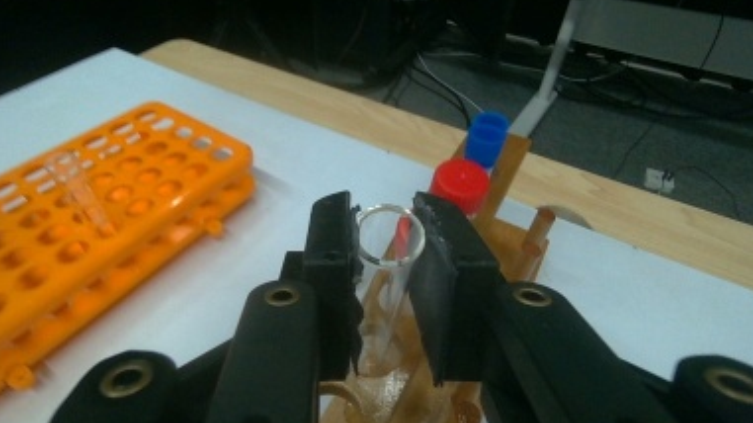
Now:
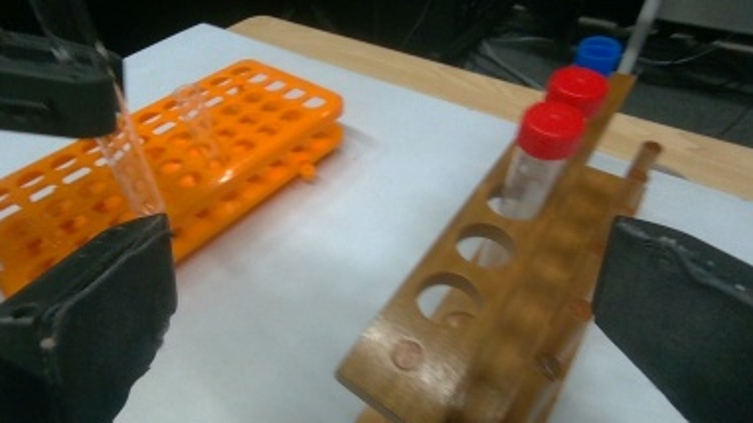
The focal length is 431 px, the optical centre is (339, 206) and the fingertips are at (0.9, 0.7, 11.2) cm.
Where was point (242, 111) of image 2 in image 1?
[144, 162]
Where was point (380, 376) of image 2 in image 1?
out of view
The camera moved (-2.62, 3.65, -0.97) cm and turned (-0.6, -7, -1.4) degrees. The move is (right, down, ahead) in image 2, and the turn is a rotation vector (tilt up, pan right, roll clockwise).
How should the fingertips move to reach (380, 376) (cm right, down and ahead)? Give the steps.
Same point in image 1: out of view, so can't triangulate
Depth by eye: about 13.5 cm
Right of the camera = (x - centre x) * depth / focal length = (380 - 339) * 13.5 / 431 = 1.3 cm
Down from the camera = (y - centre y) * depth / focal length = (376 - 206) * 13.5 / 431 = 5.3 cm
Offset = (right, down, depth) - fingertips = (1.3, 5.3, 13.5) - (0.9, 0.7, 11.2) = (0.4, 4.6, 2.3) cm
Would the fingertips close on that exact spot? no
